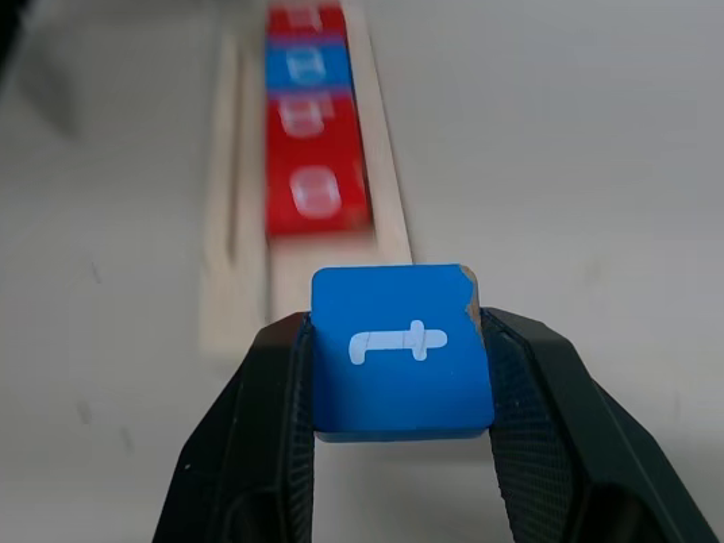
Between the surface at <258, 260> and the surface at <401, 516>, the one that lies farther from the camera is the surface at <258, 260>.
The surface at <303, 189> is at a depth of 16.0 cm.
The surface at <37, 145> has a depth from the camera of 18.4 cm.
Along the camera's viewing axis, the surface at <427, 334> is 9.2 cm out.
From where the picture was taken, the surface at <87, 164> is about 17.8 cm away.
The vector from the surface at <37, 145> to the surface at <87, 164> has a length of 2.4 cm.
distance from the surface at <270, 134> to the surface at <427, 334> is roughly 10.5 cm
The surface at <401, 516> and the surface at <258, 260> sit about 8.1 cm from each other.
